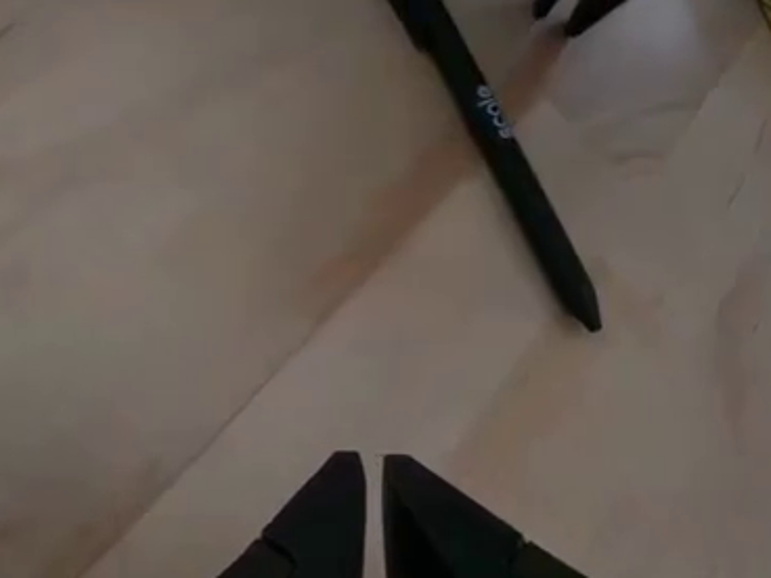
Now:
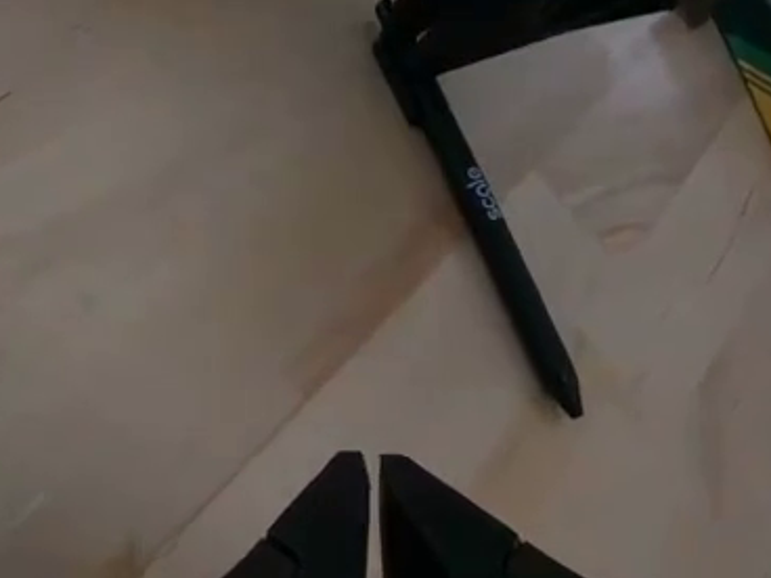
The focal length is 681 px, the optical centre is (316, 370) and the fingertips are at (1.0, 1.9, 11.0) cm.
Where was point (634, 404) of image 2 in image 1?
[653, 324]
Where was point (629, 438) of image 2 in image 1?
[648, 359]
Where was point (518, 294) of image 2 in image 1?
[534, 215]
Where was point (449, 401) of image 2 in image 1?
[464, 325]
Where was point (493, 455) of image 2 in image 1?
[508, 380]
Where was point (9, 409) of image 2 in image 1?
[21, 336]
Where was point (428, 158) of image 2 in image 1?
[435, 79]
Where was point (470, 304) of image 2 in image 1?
[484, 229]
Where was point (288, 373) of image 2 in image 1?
[297, 304]
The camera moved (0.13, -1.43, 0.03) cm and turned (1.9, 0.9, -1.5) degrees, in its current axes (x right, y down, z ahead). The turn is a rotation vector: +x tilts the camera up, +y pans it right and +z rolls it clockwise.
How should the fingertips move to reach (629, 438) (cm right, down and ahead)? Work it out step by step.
Same point in image 1: (648, 359)
Lens distortion: small
With the camera's turn undone = (648, 359) rotated by (-1.9, -0.9, 1.5) degrees = (635, 390)
Shift in y = 390 - 438 = -48 px
Pixels from centre = 390 - 370 = 20 px
Depth = (focal length * move down - pixels from centre * move ahead) / shift = (681 * (-1.43) - 20 * 0.03) / (-48) = (-973.83 - 0.6) / (-48) = -974.43 / (-48) = 20.3 cm
Right of the camera = (x - centre x) * depth / focal length = (629 - 316) * 20.3 / 681 = 9.3 cm
Down from the camera = (y - centre y) * depth / focal length = (438 - 370) * 20.3 / 681 = 2.0 cm
Offset = (right, down, depth) - fingertips = (9.3, 2.0, 20.3) - (1.0, 1.9, 11.0) = (8.3, 0.1, 9.3) cm
Would closing now pinch that exact spot? no
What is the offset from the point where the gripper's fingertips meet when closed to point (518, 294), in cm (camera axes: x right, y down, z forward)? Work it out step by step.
Same point in image 1: (534, 215)
Lens distortion: small
With the camera's turn undone = (534, 215) rotated by (-1.9, -0.9, 1.5) degrees = (524, 245)
Shift in y = 245 - 294 = -49 px
Pixels from centre = 245 - 370 = -125 px
Depth = (focal length * move down - pixels from centre * move ahead) / shift = (681 * (-1.43) - (-125) * 0.03) / (-49) = (-973.83 - (-3.75)) / (-49) = -970.08 / (-49) = 19.8 cm
Right of the camera = (x - centre x) * depth / focal length = (518 - 316) * 19.8 / 681 = 5.9 cm
Down from the camera = (y - centre y) * depth / focal length = (294 - 370) * 19.8 / 681 = -2.2 cm
Offset = (right, down, depth) - fingertips = (5.9, -2.2, 19.8) - (1.0, 1.9, 11.0) = (4.9, -4.1, 8.8) cm
Would closing now pinch that exact spot? no
